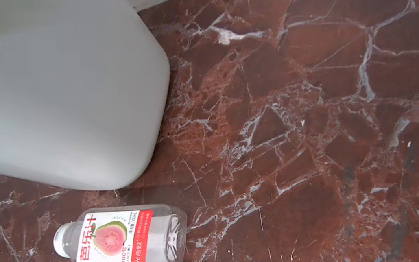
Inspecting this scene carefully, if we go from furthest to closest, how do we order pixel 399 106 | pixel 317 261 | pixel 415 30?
pixel 415 30
pixel 399 106
pixel 317 261

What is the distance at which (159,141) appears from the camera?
373 mm

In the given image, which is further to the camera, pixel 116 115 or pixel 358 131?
pixel 116 115

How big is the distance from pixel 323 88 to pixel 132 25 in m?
0.22

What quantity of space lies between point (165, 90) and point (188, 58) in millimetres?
60

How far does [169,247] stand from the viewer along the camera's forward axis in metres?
0.27

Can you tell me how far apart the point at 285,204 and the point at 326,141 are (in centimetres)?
7.4

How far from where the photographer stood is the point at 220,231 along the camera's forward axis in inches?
11.31

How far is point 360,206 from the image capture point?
0.768 ft

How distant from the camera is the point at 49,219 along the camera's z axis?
1.350ft

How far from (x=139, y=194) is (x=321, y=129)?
0.23 m

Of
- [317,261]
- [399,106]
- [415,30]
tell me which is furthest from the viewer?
[415,30]

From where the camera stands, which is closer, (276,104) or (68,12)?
(68,12)

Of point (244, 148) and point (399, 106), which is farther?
point (244, 148)

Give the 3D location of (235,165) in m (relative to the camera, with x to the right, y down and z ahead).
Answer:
(0.031, 0.038, 0.309)

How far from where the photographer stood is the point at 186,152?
346 mm

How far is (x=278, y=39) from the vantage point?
1.143 feet

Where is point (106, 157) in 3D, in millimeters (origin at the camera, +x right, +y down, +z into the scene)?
(-106, 29, 303)

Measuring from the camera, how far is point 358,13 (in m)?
0.31

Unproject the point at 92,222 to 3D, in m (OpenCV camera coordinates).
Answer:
(-0.129, 0.096, 0.312)

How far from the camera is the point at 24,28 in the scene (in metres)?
0.22

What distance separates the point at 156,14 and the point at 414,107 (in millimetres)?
386

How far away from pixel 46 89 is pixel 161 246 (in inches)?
6.23
